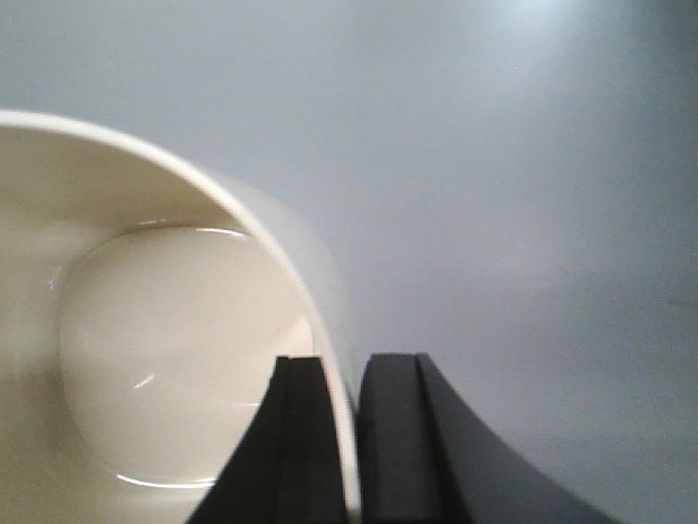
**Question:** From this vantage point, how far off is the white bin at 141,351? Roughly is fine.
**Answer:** Depth: 17 centimetres.

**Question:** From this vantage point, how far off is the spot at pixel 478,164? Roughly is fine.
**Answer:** Depth: 120 centimetres.

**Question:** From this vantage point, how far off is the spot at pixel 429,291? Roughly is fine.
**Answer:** Depth: 107 centimetres.

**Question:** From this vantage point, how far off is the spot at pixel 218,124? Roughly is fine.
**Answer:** Depth: 131 centimetres.

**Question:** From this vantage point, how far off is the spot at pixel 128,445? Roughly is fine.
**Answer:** Depth: 17 centimetres.

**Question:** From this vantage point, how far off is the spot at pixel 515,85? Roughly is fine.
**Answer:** Depth: 131 centimetres.

